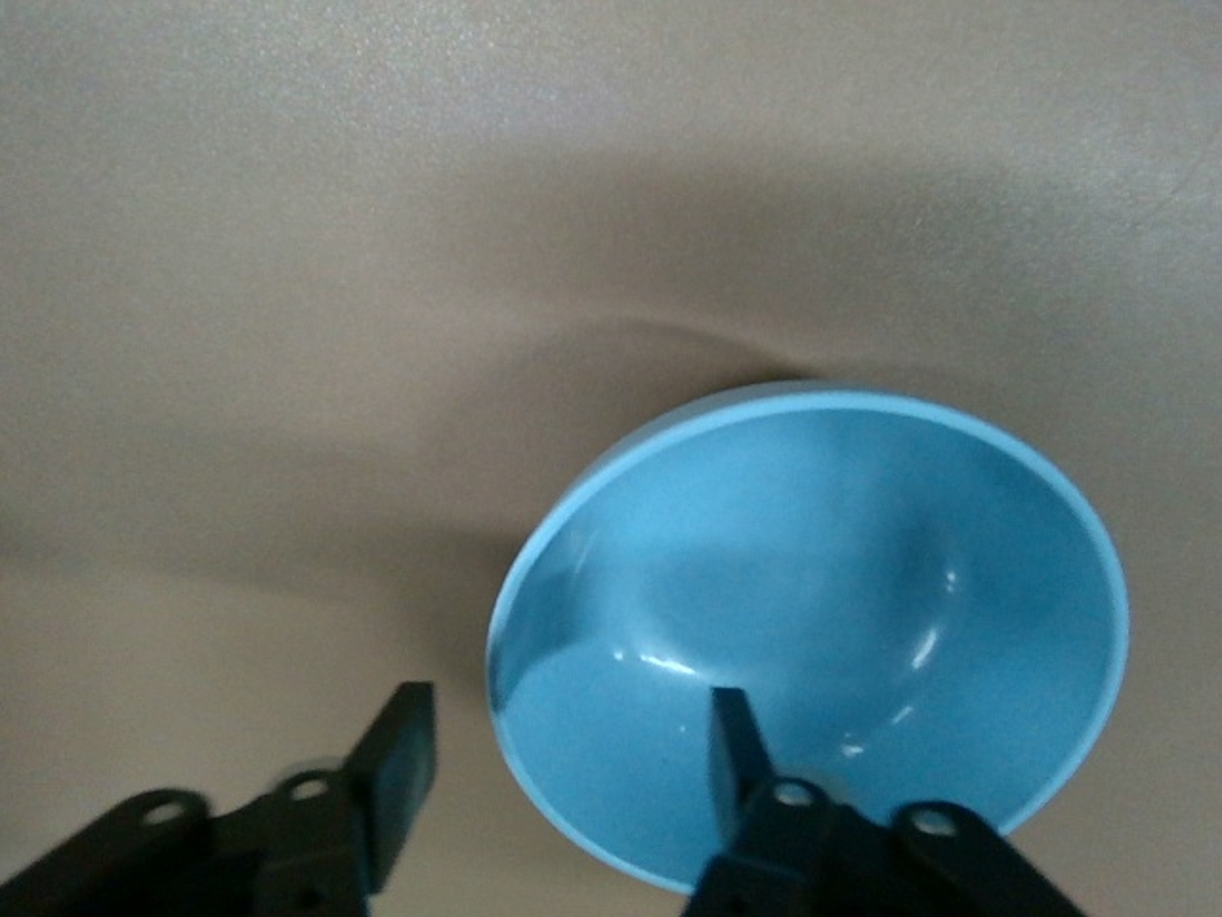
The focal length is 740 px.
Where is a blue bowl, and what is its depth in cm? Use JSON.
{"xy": [863, 558], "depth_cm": 20.1}
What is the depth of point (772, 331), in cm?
18.3
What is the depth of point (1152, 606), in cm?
21.4
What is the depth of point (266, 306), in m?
0.18
